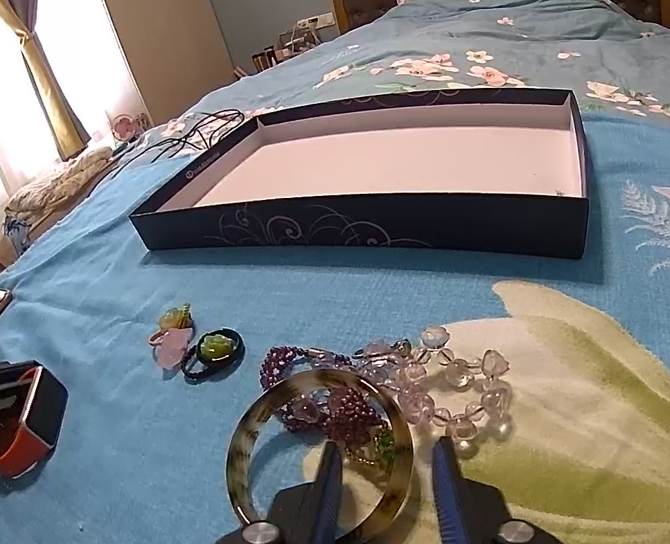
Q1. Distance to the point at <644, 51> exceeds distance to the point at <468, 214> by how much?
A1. 70.8 cm

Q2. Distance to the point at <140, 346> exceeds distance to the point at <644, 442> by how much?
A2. 11.8 cm

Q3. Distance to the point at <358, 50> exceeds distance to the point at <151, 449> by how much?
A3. 92.9 cm

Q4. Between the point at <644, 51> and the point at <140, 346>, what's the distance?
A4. 140.3 cm

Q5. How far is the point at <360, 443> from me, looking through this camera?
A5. 12.0 cm

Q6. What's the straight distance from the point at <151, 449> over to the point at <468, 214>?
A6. 17.1 cm

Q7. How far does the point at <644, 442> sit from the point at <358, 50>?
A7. 120.0 cm

